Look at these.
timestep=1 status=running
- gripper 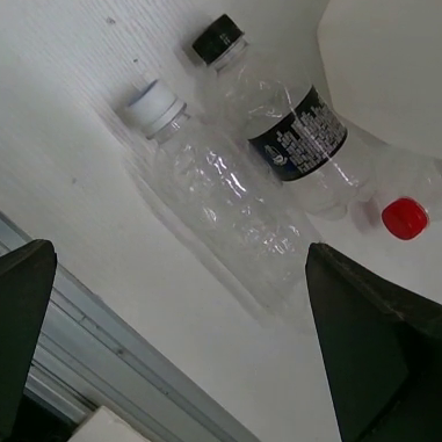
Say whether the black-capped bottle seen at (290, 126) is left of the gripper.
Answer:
No.
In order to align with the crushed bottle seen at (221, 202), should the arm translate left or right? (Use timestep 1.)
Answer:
Right.
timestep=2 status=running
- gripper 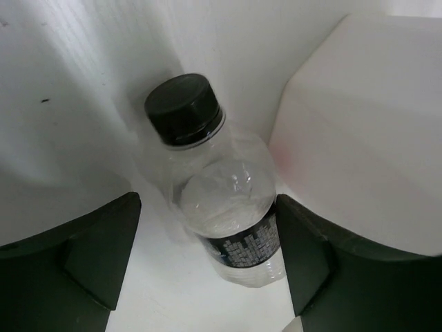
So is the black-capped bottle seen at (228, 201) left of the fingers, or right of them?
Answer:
Right.
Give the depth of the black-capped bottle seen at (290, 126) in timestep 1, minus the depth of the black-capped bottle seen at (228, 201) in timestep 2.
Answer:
6.1 inches.
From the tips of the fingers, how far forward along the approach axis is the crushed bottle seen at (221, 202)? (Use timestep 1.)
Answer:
5.2 inches.
